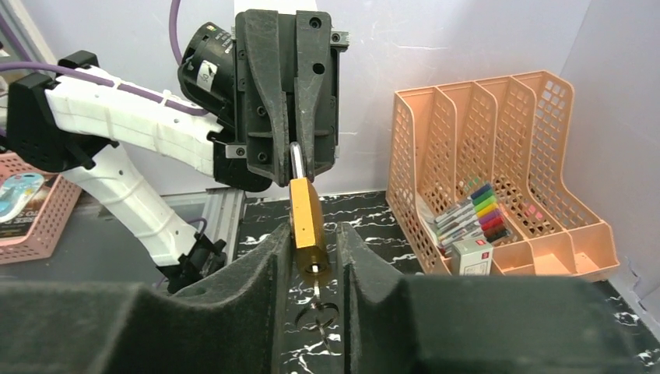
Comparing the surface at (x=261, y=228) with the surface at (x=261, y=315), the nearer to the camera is the surface at (x=261, y=315).
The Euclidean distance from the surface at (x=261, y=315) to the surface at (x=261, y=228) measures 0.688 meters.
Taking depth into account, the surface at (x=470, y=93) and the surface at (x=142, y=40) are 0.634 meters apart.
